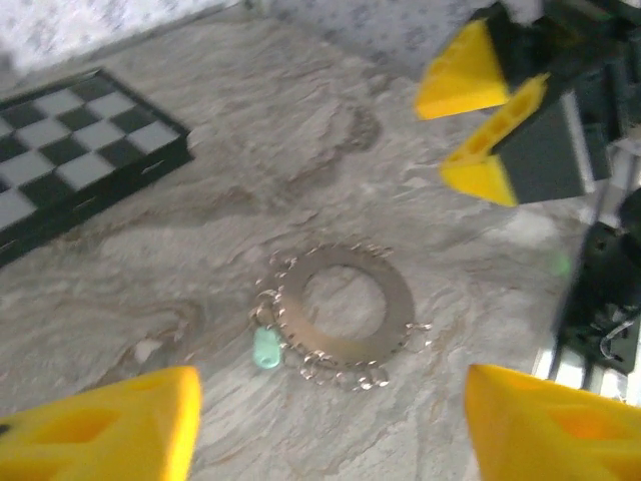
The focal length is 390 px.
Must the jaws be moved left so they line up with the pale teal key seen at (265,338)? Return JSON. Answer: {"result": true}
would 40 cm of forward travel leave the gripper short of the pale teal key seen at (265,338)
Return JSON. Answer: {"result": false}
